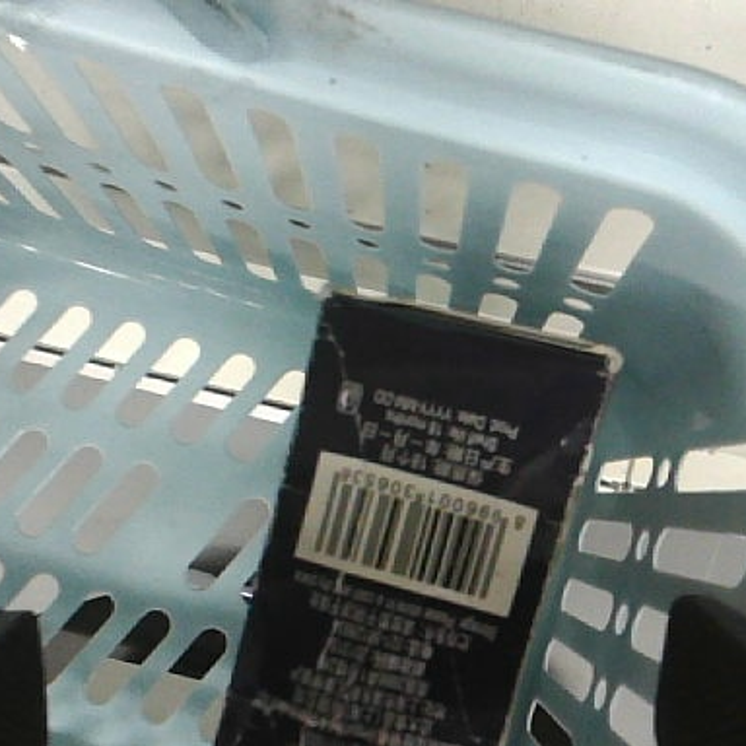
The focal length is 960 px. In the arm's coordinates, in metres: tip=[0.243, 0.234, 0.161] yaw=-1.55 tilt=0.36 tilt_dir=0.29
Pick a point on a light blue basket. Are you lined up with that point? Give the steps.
Light blue basket: at (173, 169)
Going straight down, the gripper lands at: (352, 658)
Error right in the image ≈ -0.046 m
Error up in the image ≈ 0.085 m
Image right, in the arm's axes = (cos(yaw), sin(yaw)) = (cos(-1.55), sin(-1.55)) = (0.021, -1.000)
Image up, in the arm's axes = (-sin(yaw), cos(yaw)) = (1.000, 0.021)
Move = error right × image right + error up × image up = -0.046 × (0.021, -1.000) + 0.085 × (1.000, 0.021) = (0.084, 0.048) m
Goal = tip + move = (0.243, 0.234) + (0.084, 0.048) = (0.327, 0.282) m
Length of the move = √(0.084² + 0.048²) = 0.097 m
Lined up (within 0.02 m)? 0.097 ≥ 0.02, so no
